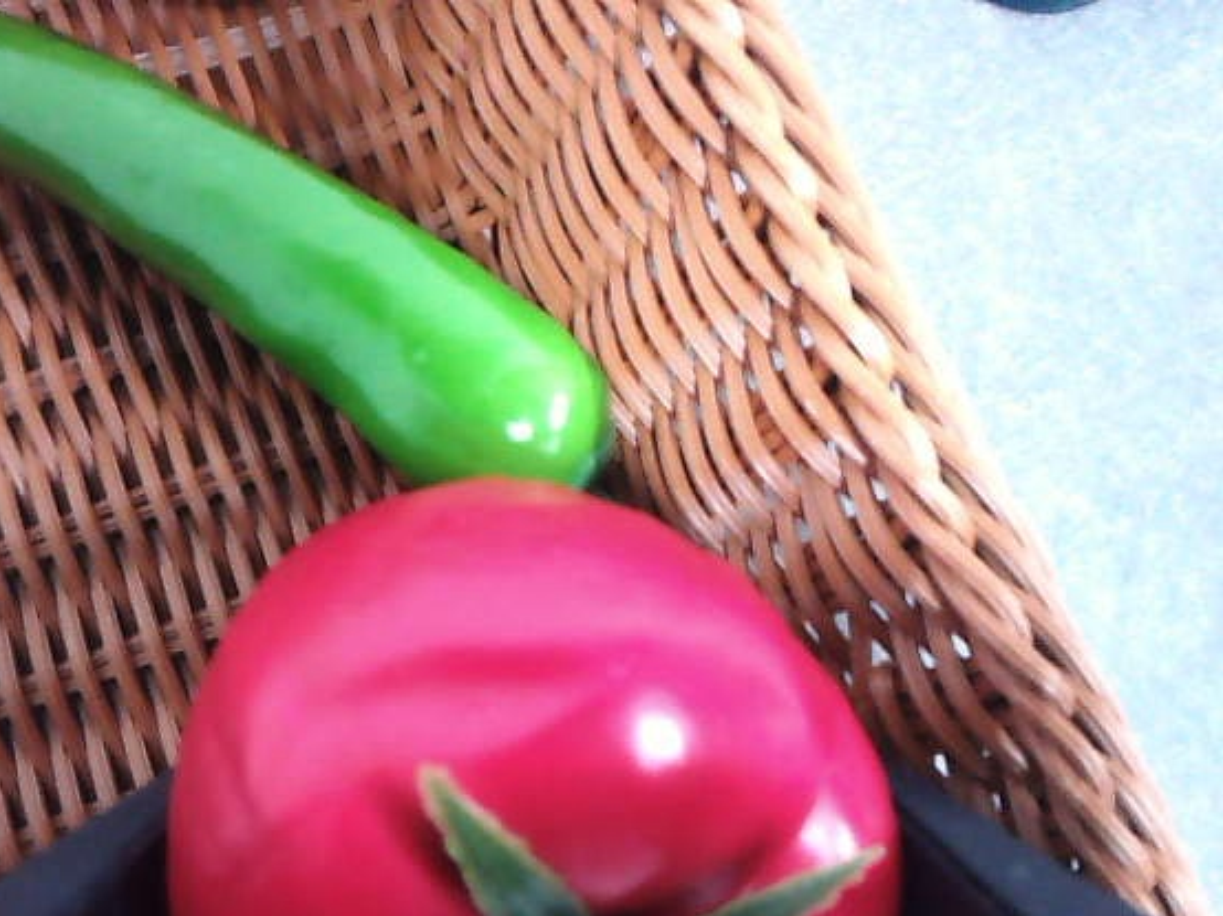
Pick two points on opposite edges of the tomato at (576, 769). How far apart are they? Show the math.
True size: about 6.4 cm
Opposite edges: (177, 769), (881, 769)
Apparent size = 881 - 177 = 704 px
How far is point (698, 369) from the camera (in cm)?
13.4
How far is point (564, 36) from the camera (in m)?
0.138
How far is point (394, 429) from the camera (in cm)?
13.6
